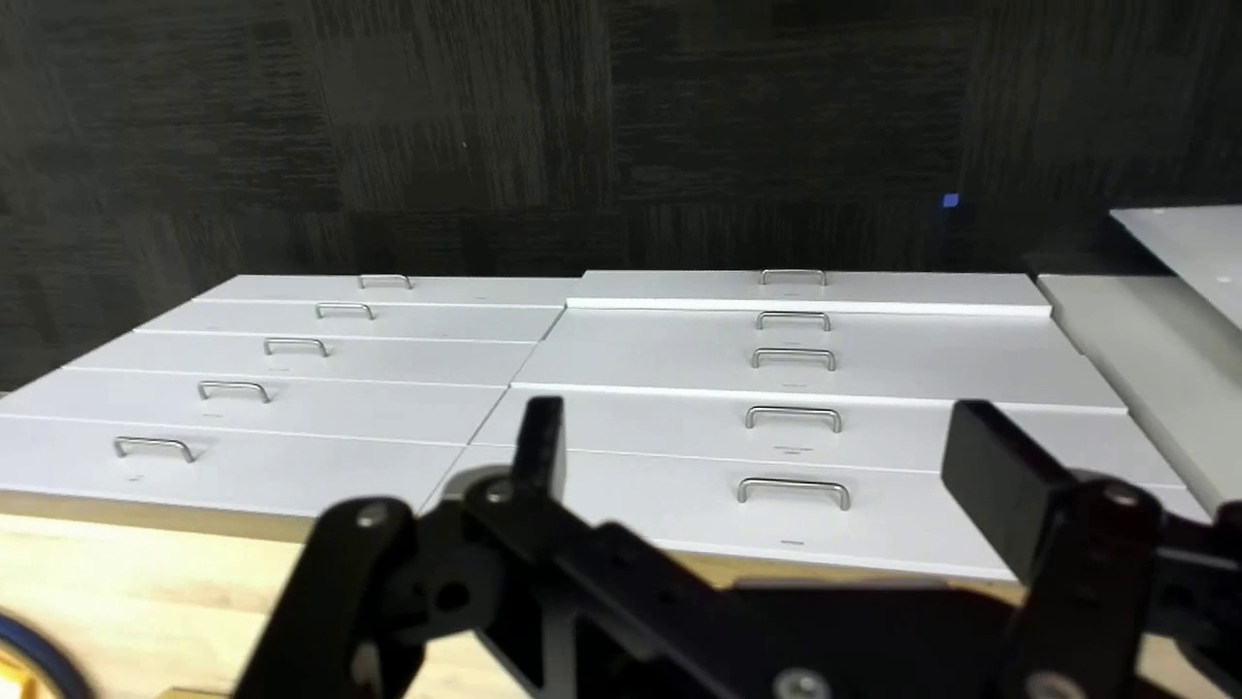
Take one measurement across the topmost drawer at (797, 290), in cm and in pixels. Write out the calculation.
Actual size ≈ 76.7 cm
Opposite edges: (578, 287), (1041, 295)
Apparent size = √((1041 - 578)² + (295 - 287)²) = 463 px
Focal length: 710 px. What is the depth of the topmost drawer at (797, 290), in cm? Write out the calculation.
Depth = focal length · actual size / apparent size = 710 · 76.7 / 463 = 117.6 cm
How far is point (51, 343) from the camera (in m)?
1.946
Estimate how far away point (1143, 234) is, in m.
1.158
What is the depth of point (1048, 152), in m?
1.220
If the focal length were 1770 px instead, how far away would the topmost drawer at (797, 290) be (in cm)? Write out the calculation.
Depth = focal length · actual size / apparent size = 1770 · 76.7 / 463 = 293.2 cm
